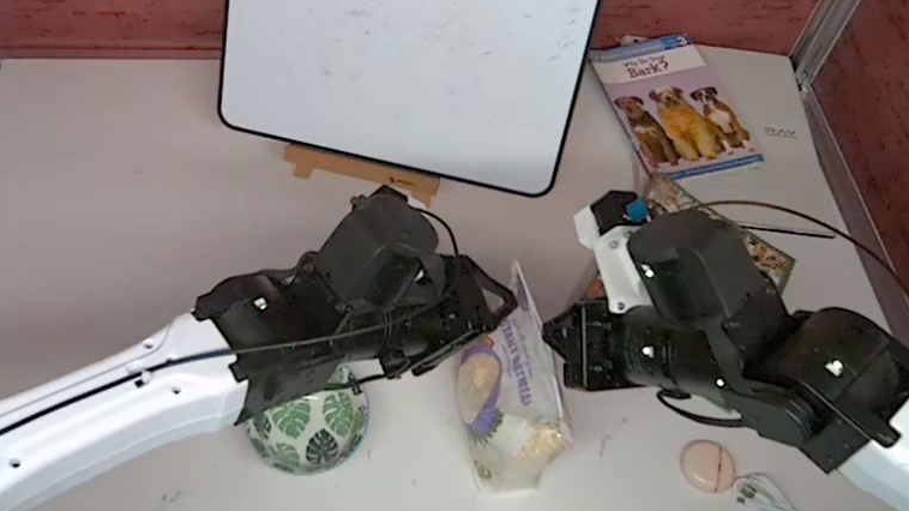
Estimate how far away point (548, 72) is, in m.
0.960
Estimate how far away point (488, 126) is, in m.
0.979
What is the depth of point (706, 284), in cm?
53.4
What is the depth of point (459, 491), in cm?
85.9
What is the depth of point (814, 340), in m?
0.509
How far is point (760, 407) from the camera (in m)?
0.505
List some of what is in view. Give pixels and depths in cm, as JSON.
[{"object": "dog cover book", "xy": [681, 124], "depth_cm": 113.1}, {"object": "white whiteboard black frame", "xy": [445, 56], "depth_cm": 97.5}]
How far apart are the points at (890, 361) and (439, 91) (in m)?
0.567
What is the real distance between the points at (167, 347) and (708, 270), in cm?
33.0
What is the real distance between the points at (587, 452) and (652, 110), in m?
0.470
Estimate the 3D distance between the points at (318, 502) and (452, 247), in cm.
39.6
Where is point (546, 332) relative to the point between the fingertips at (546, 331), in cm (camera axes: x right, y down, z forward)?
-0.2, -0.1, -0.7
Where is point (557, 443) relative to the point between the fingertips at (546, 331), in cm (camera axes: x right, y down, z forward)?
1.8, 10.8, 3.7
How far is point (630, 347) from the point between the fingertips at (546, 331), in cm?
12.5
